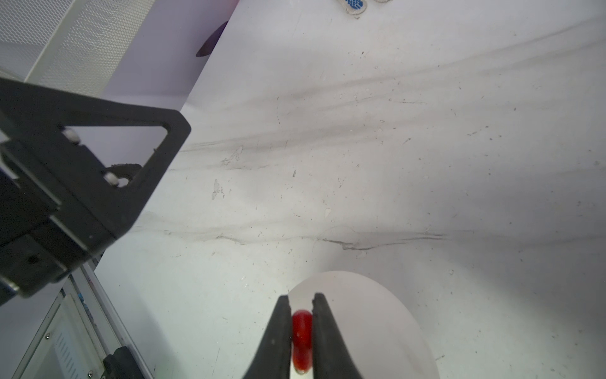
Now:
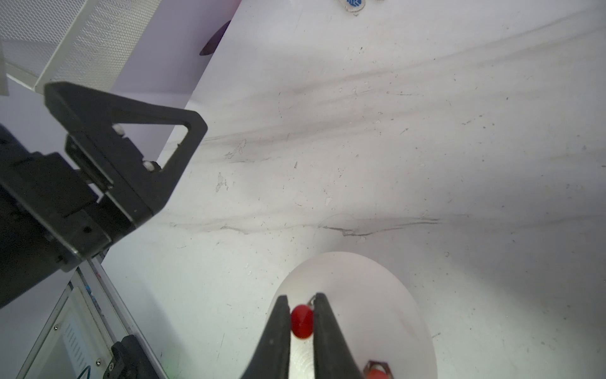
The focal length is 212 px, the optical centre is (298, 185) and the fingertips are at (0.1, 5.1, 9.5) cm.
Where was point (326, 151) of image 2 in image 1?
[326, 159]
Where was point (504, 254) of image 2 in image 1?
[511, 274]
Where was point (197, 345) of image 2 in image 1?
[191, 360]
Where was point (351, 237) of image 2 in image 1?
[351, 251]
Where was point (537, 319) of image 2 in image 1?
[545, 343]
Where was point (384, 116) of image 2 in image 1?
[386, 124]
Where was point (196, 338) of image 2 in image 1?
[190, 352]
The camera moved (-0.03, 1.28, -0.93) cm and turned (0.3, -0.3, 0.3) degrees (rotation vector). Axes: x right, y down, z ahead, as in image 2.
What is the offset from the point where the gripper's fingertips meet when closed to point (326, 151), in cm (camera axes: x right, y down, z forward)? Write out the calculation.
In image 1: (326, 159)
Lens distortion: small
Corrected for the turn = (326, 159) rotated by (-0.3, 0.3, -0.3) degrees = (327, 160)
Disparity in y = 160 - 151 = 9 px, too small to triangulate
Estimated depth ≈ 27.4 cm
Right of the camera ≈ 3.6 cm
Down from the camera ≈ -4.1 cm
Offset = (right, down, depth) - fingertips = (3.6, -4.1, 27.4) - (0.1, 5.1, 9.5) = (3.5, -9.2, 17.9) cm
Between the fingers? no
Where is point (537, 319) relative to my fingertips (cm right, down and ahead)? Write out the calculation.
In image 1: (545, 343)
Lens distortion: small
Corrected for the turn = (545, 343) rotated by (-0.3, 0.3, -0.3) degrees = (549, 344)
Disparity in y = 344 - 319 = 25 px
Pixels from centre = 344 - 185 = 159 px
Depth = (focal length * move down - pixels from centre * move ahead) / disparity = (212 * 1.28 - 159 * (-0.93)) / 25 = (271.36 - (-147.87)) / 25 = 419.23 / 25 = 16.8 cm
Right of the camera ≈ 18.9 cm
Down from the camera ≈ 9.9 cm
Offset = (right, down, depth) - fingertips = (18.9, 9.9, 16.8) - (0.1, 5.1, 9.5) = (18.8, 4.8, 7.3) cm
Between the fingers? no
